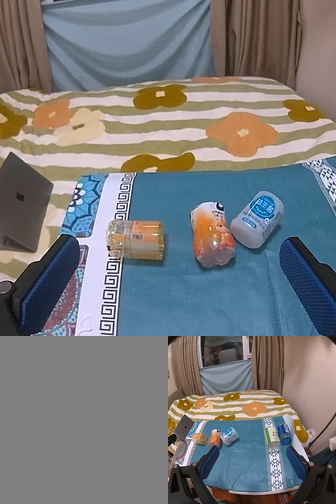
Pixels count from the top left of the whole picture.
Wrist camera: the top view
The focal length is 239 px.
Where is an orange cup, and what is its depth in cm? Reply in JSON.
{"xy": [213, 237], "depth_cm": 31.0}
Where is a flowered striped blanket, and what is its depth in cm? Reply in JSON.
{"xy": [113, 125], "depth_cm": 97.3}
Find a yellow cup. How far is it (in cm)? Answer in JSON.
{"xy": [136, 239], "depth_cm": 31.7}
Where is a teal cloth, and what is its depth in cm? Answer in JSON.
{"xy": [190, 319], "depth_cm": 27.6}
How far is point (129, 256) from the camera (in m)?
0.33
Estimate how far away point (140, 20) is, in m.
1.26
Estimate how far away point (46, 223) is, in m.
0.64
